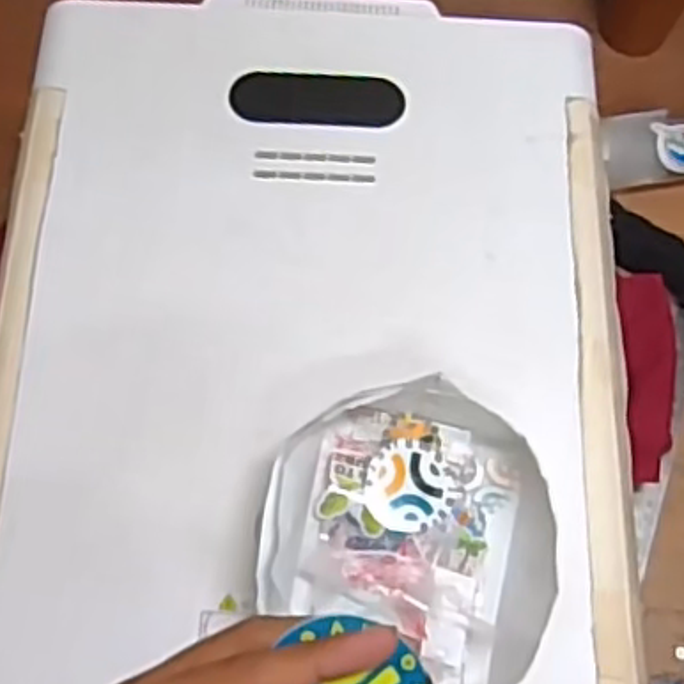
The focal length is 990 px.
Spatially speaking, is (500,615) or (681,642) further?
(681,642)

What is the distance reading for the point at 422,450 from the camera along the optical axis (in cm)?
59.4

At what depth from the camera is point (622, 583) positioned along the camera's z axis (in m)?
0.59

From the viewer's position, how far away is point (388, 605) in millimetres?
562

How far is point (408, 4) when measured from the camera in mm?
738

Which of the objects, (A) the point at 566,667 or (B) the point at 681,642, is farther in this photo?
(B) the point at 681,642

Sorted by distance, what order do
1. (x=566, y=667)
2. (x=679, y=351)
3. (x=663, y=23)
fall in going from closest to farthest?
(x=566, y=667) < (x=679, y=351) < (x=663, y=23)

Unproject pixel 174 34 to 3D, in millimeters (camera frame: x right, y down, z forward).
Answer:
(-123, -225, 721)

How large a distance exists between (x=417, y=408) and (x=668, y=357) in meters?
0.32

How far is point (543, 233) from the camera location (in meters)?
0.66

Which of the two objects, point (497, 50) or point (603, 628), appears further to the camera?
point (497, 50)

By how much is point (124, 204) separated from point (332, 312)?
0.16 m

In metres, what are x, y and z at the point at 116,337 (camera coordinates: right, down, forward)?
(-0.143, -0.003, 0.628)

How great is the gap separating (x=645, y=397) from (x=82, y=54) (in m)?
0.51

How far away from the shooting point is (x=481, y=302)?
0.65m

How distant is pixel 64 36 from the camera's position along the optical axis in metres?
0.72

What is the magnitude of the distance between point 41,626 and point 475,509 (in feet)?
0.84

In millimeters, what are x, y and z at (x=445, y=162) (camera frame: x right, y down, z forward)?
(71, -124, 680)

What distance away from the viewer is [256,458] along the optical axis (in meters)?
0.60

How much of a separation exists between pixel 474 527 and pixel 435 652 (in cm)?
7.5

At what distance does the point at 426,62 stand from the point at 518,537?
342 mm

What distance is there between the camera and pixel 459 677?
0.55 m

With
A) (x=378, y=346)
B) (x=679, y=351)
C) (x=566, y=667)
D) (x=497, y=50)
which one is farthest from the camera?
(x=679, y=351)
